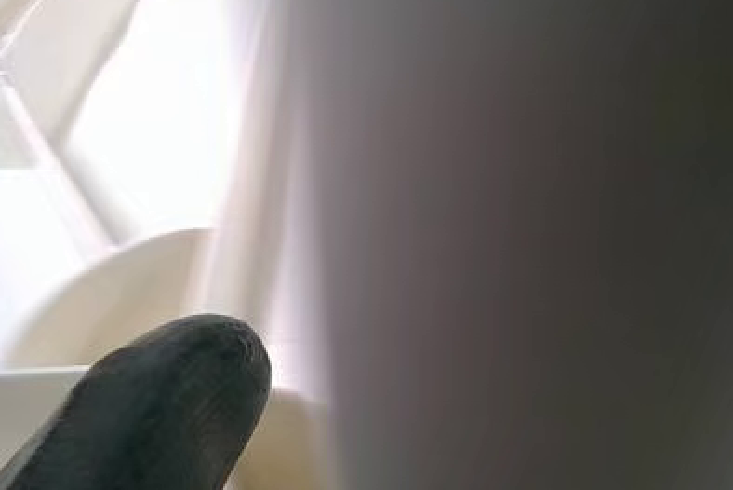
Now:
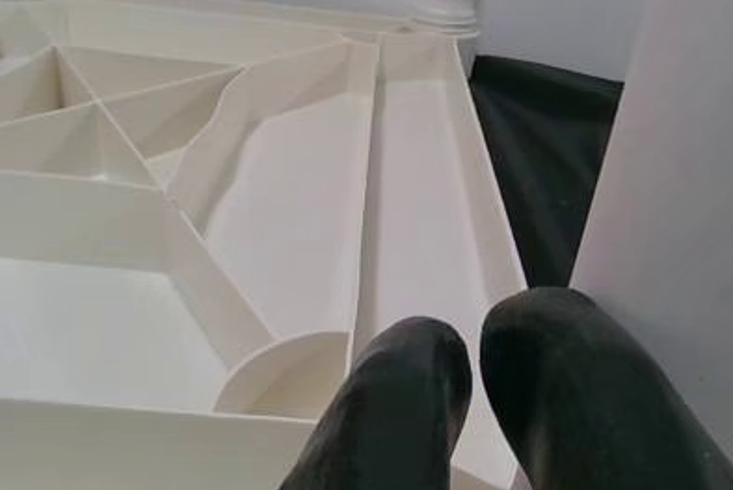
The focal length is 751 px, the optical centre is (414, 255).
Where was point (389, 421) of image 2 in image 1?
on the gripper
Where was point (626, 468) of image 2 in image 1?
on the gripper
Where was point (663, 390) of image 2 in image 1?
on the gripper
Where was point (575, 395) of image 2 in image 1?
on the gripper
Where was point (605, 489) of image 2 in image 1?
on the gripper
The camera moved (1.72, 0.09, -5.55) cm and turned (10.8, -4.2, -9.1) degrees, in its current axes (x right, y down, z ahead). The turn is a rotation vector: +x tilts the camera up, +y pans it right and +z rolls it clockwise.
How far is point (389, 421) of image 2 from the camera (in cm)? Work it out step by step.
Same point in image 1: it moves with the camera, so can't triangulate
Estimated depth ~ 6.9 cm
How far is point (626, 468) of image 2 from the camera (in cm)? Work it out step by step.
Same point in image 1: it moves with the camera, so can't triangulate
Estimated depth ~ 6.3 cm
